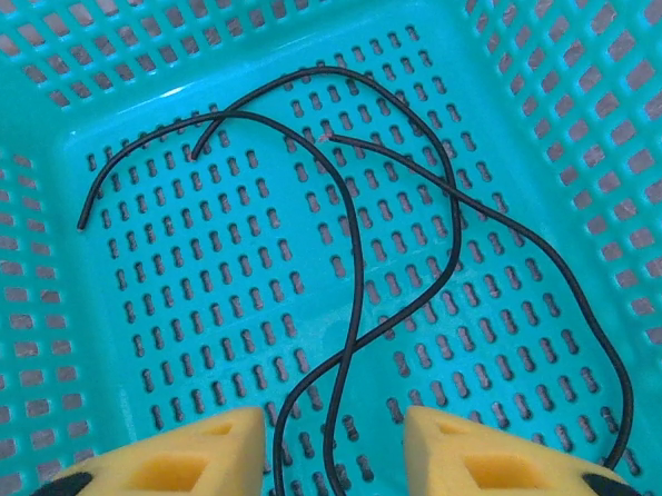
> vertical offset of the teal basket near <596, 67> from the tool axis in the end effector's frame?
up by 6.9 centimeters
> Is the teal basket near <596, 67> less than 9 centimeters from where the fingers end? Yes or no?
no
